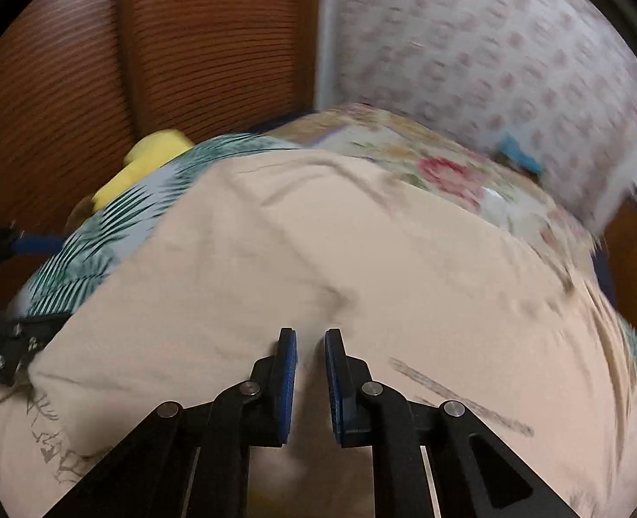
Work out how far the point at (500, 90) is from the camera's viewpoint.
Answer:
About 110.8 centimeters
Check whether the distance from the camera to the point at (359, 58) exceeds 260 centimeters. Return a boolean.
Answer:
False
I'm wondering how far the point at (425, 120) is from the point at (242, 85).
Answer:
About 124.0 centimeters
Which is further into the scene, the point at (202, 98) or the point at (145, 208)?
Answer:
The point at (202, 98)
